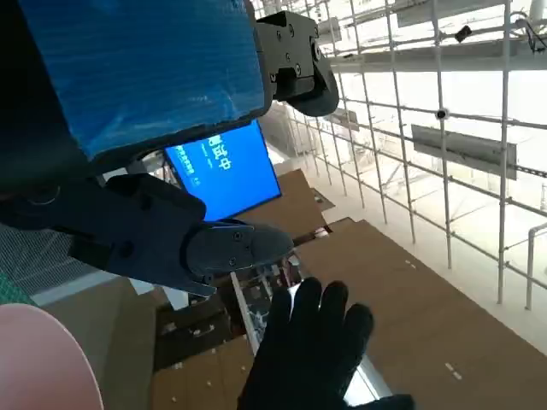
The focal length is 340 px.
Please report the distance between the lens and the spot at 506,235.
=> 2989 mm.
